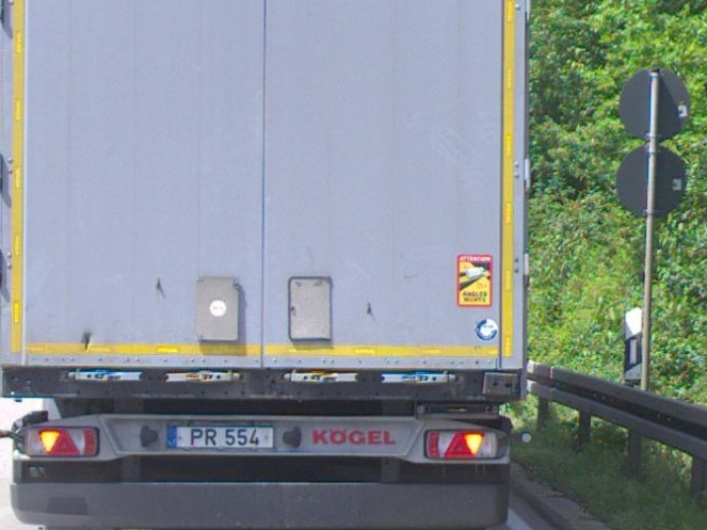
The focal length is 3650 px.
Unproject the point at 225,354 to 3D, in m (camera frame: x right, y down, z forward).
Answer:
(-0.61, 0.42, 17.31)

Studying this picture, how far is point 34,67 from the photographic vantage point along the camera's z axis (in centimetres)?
1700

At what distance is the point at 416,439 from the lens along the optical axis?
17.6 m

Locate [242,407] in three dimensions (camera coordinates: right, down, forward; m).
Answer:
(-0.63, 0.80, 20.78)

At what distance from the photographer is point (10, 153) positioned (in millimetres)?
17346

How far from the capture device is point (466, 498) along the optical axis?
17447 millimetres

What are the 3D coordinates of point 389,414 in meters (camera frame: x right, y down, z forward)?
(0.21, 0.86, 21.09)

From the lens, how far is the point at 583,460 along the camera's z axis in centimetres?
2896

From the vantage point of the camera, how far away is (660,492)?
24505 millimetres

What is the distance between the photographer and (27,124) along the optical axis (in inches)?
679

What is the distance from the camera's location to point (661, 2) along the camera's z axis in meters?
45.3

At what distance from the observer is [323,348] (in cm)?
1745
